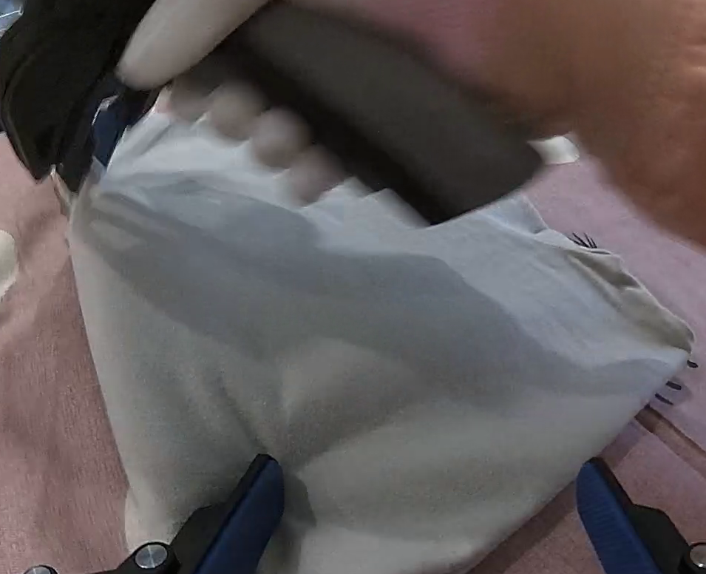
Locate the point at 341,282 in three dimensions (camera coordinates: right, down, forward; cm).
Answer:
(-0.4, -0.2, 16.3)

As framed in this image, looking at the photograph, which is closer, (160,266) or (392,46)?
(392,46)

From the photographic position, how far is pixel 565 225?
0.828 feet

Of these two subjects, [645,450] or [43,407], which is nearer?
[43,407]

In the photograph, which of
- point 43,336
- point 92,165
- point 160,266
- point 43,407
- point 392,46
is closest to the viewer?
point 392,46

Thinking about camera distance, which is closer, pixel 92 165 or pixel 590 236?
pixel 92 165

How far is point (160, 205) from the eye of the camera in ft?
0.63

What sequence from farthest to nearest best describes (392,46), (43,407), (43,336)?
(43,336) > (43,407) > (392,46)

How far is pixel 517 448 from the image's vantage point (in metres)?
0.12

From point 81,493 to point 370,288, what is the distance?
11.6 centimetres

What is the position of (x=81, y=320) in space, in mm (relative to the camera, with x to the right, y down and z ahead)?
(-100, 9, 145)

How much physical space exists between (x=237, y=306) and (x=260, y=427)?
0.04m

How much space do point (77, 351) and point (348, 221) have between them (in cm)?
12.1

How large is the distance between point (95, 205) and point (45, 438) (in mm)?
120

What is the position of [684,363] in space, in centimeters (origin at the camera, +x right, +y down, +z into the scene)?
(15.0, 3.1, 16.6)

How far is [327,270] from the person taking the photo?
0.549 ft

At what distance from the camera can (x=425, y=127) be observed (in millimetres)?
96

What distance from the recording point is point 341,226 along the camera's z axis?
0.19 metres

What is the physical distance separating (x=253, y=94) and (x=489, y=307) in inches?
4.40

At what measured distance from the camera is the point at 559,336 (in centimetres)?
16.0

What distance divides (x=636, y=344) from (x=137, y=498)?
0.627 feet

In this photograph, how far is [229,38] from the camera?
10.1 cm

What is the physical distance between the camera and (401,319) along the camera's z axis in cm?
15.3
